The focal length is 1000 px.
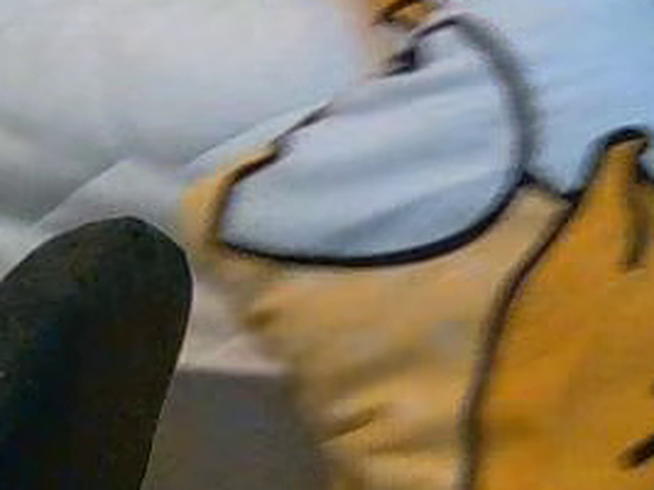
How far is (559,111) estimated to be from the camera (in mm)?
332

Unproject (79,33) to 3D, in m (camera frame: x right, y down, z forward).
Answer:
(-0.129, -0.111, 0.534)

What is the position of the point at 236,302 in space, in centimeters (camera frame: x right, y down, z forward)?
(-3.2, 2.0, 36.1)

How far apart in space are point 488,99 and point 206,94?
176 millimetres

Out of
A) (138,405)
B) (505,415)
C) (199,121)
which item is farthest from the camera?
(199,121)

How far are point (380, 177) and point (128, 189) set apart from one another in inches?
7.13

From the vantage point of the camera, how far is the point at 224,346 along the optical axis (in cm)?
46.4

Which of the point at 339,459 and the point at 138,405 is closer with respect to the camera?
the point at 138,405

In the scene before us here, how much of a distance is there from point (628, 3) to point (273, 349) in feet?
0.581

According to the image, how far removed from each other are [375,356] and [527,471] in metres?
0.063

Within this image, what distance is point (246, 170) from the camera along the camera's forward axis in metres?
0.368

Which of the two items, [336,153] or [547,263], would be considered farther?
[336,153]

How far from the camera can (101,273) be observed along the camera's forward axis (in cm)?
8.7

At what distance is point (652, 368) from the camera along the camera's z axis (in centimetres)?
29.4

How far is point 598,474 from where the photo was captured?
29.2 cm

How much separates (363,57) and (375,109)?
0.333 ft

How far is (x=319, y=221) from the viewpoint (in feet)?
1.143

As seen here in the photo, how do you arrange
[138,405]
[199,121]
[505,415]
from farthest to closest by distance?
[199,121]
[505,415]
[138,405]

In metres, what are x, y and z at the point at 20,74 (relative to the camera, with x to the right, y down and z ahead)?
(-0.159, -0.089, 0.534)

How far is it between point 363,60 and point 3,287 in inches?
14.92

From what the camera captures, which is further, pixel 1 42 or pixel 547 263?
pixel 1 42

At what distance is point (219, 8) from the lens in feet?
1.681

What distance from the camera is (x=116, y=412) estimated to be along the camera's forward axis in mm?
86
